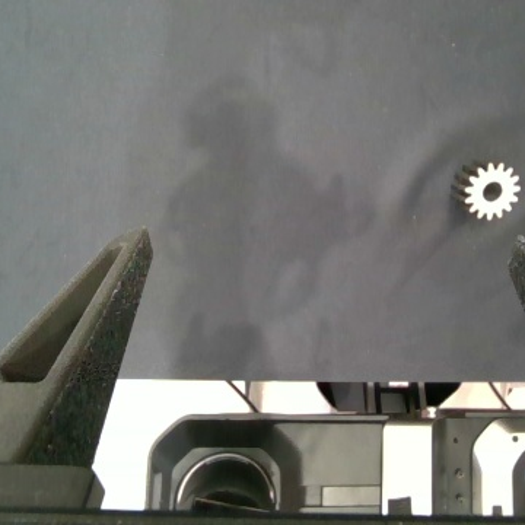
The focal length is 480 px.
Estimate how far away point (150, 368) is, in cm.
39.5
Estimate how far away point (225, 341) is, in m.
0.393
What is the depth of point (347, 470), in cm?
47.5
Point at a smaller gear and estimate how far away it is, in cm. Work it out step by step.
Location: (487, 187)
Opposite edges: (487, 165), (487, 219)
Size in pixels = 219 − 165 = 54 px
Physical size ≈ 4.0 cm
Depth = focal length × physical size ÷ size in pixels = 480 × 4.0 ÷ 54 = 35.6 cm
